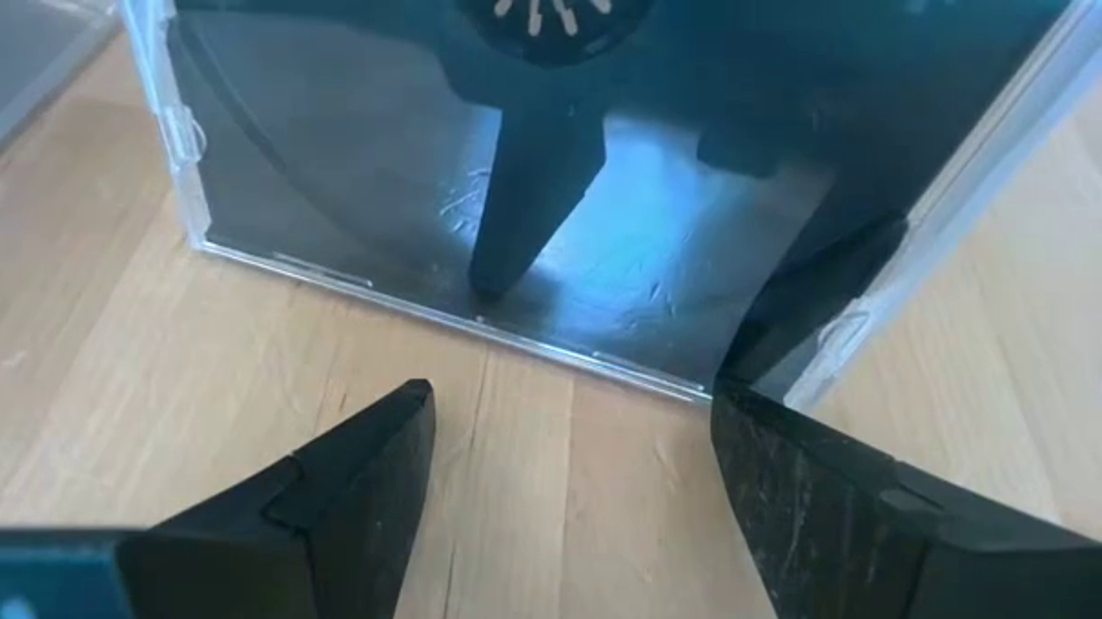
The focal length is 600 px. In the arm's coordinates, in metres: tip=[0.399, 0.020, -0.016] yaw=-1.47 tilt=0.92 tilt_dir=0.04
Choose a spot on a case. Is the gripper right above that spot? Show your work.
Case: pixel (540, 202)
Spot straight below the gripper: (575, 429)
Gap right in the picture: about -0.011 m
Gap up in the picture: about 0.021 m
Picture right, in the arm's axes = (cos(yaw), sin(yaw)) = (cos(-1.47), sin(-1.47)) = (0.101, -0.995)
Picture up, in the arm's axes = (-sin(yaw), cos(yaw)) = (0.995, 0.101)
Move = gap right * picture right + gap up * picture up = -0.011 * (0.101, -0.995) + 0.021 * (0.995, 0.101) = (0.020, 0.013) m
New position = tip + move = (0.399, 0.020) + (0.020, 0.013) = (0.419, 0.033) m
Length of the move = sqrt(0.020^2 + 0.013^2) = 0.024 m
Lined up (within 0.02 m)? 0.024 >= 0.02, so no
